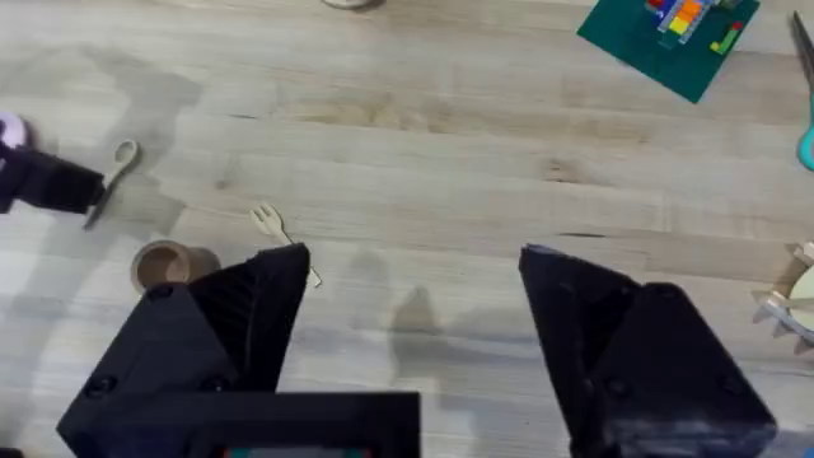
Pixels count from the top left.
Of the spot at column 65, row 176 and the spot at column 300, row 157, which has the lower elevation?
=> The spot at column 300, row 157.
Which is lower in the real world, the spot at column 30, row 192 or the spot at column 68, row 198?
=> The spot at column 68, row 198.
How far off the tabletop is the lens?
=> 50.3cm.
